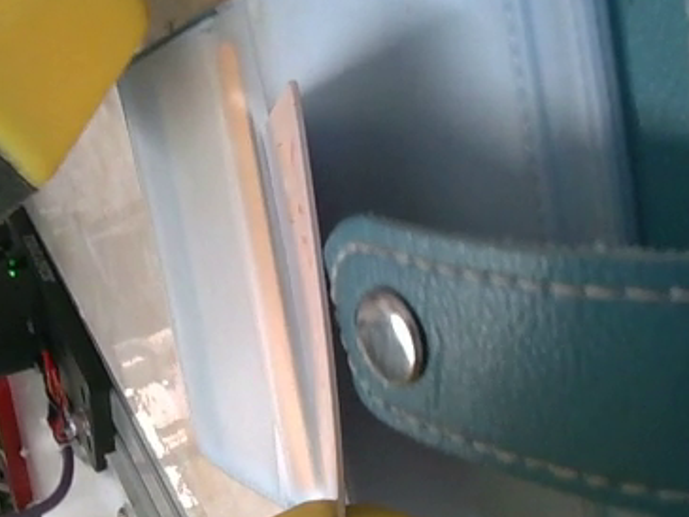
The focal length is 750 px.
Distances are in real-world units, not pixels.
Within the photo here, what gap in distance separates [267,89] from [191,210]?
4.8 cm

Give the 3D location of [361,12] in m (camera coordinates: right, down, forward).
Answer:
(0.002, -0.031, 0.094)

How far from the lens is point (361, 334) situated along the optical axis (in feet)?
0.254

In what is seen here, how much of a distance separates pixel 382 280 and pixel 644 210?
0.083 ft

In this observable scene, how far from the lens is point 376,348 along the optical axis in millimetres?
76

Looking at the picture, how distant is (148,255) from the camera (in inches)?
9.03

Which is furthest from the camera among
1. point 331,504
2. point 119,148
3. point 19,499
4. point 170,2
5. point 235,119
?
point 19,499

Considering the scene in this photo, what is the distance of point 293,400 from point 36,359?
12.06 inches

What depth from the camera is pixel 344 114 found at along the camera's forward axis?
4.05 inches

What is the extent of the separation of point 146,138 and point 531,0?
123mm

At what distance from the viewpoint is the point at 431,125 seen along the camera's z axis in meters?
0.088

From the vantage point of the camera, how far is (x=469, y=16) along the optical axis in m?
0.079

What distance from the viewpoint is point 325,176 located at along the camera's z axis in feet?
0.366

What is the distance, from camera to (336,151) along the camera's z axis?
107 millimetres

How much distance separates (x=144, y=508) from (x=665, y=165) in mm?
316

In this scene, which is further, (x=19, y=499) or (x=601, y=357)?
(x=19, y=499)

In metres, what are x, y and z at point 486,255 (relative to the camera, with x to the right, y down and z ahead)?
(0.012, 0.000, 0.061)

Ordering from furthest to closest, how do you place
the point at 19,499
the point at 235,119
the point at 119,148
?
the point at 19,499, the point at 119,148, the point at 235,119

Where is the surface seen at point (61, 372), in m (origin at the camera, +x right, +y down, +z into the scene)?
(-0.146, 0.059, 0.382)

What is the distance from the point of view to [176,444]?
0.254m

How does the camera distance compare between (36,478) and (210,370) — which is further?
(36,478)

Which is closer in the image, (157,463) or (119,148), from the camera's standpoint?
(119,148)

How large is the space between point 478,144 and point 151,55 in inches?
4.17
